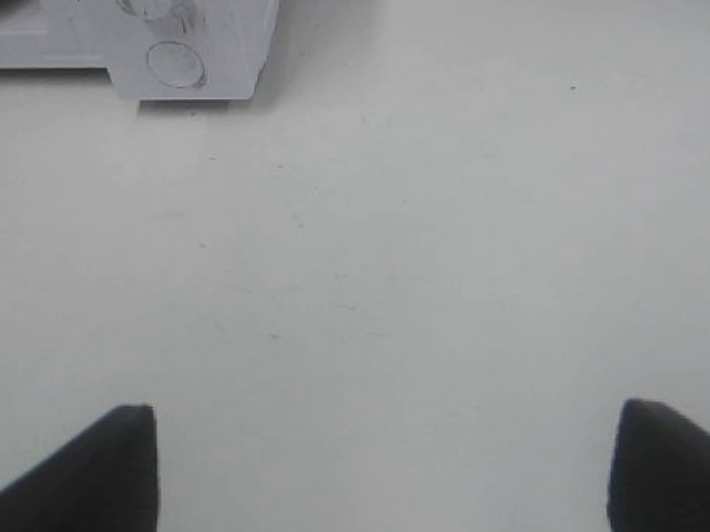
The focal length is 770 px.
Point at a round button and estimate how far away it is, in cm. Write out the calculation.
Location: (175, 65)
Edge pixels: (148, 65), (202, 65)
Apparent span = 202 - 148 = 54 px
Actual span ~ 3.5 cm
Distance = focal length * actual span / apparent span = 770 * 3.5 / 54 = 49.9 cm
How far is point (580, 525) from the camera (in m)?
0.349
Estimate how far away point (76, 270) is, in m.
0.456
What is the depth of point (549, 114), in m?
0.526
